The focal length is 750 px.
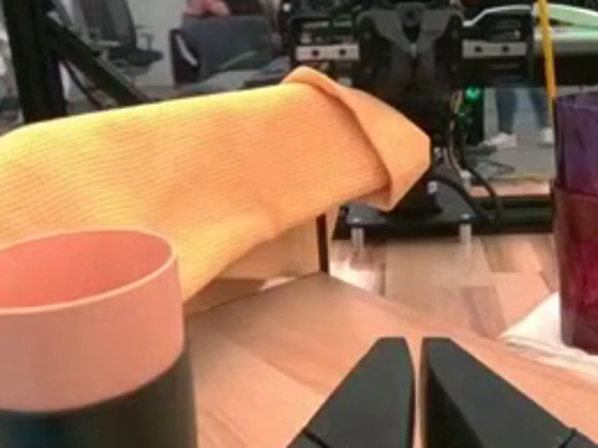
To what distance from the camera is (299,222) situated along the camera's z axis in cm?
51.2

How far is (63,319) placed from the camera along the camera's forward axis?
0.229 meters

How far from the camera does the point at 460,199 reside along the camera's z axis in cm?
79.6

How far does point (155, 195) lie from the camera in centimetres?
44.8

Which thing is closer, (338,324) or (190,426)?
(190,426)

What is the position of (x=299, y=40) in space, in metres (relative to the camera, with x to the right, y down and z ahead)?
(0.001, -0.139, 0.568)

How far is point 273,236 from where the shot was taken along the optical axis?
50.8 cm

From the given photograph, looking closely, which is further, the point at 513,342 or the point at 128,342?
the point at 513,342

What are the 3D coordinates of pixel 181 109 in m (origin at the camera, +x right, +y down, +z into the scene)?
(-0.072, -0.071, 0.471)

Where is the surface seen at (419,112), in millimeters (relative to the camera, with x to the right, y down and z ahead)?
(91, -84, 554)

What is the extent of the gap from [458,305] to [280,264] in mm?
155

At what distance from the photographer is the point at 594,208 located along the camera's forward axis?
473 millimetres

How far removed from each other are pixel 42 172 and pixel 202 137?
10.3 centimetres

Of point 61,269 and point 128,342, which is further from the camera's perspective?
point 61,269

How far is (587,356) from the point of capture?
19.50 inches

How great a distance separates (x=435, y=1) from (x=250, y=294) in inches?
10.38

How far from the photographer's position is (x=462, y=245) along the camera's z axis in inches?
28.77

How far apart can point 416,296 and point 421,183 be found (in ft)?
0.570

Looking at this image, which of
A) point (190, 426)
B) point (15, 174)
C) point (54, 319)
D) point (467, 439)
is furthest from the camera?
point (15, 174)

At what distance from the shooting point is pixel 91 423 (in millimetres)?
242

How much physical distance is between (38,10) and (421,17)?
1.318 feet

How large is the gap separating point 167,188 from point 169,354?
21.1 centimetres

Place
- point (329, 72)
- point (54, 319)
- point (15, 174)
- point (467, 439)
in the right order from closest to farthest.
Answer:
1. point (467, 439)
2. point (54, 319)
3. point (15, 174)
4. point (329, 72)
